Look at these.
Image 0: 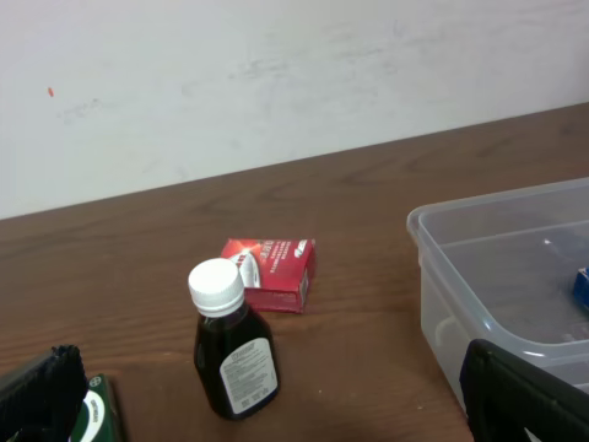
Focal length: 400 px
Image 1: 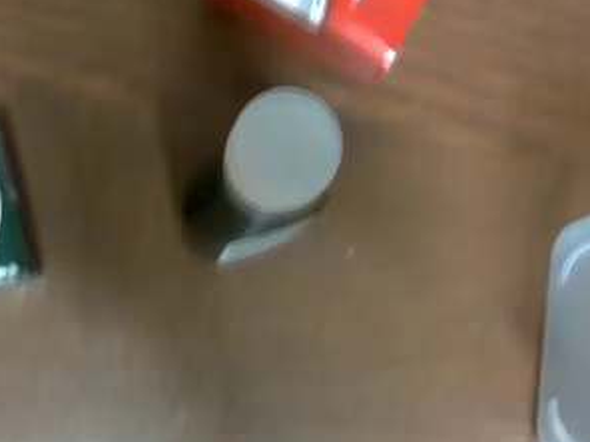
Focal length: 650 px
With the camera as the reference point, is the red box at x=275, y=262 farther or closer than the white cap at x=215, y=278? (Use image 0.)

Farther

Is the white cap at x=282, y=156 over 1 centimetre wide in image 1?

Yes

